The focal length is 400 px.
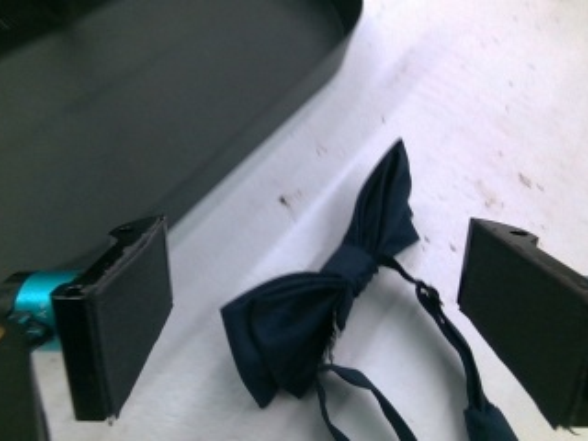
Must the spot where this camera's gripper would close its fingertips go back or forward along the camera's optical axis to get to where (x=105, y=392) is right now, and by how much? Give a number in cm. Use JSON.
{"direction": "back", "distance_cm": 4.7}

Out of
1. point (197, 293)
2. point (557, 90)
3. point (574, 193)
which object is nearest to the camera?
point (197, 293)

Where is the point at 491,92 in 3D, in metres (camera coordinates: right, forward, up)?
(0.132, 0.272, 0.085)

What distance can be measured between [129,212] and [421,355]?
143 mm

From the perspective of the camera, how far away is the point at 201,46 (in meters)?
0.233

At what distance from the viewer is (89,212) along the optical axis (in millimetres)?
171

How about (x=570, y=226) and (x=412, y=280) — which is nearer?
(x=412, y=280)

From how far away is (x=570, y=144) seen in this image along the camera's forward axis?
26.4cm

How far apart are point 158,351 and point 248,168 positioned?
0.096m

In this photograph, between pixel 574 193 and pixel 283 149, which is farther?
pixel 574 193

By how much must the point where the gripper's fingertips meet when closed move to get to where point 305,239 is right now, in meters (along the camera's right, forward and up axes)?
(0.001, 0.075, -0.002)

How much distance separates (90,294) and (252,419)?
4.18 inches

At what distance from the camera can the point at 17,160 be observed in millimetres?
174

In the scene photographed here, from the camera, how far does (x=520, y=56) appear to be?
0.982 feet

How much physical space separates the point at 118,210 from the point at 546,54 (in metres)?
0.324

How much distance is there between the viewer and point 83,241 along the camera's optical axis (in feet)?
0.540

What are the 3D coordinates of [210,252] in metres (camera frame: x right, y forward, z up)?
(-0.037, 0.176, -0.014)

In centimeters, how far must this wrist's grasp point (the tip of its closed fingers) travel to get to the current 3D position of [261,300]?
3.3

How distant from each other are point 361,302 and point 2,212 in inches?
6.28

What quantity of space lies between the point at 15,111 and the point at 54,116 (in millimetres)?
18

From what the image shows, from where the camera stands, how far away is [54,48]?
0.685 ft

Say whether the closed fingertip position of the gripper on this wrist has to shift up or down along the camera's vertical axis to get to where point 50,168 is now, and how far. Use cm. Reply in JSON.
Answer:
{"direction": "up", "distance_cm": 3.1}

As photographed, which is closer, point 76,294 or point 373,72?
point 76,294

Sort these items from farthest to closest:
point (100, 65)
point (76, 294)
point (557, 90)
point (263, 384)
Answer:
point (557, 90), point (100, 65), point (263, 384), point (76, 294)

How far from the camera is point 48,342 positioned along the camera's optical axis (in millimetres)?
68

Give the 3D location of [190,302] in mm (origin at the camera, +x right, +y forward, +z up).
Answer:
(-43, 163, -34)

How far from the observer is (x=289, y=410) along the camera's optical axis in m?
0.153
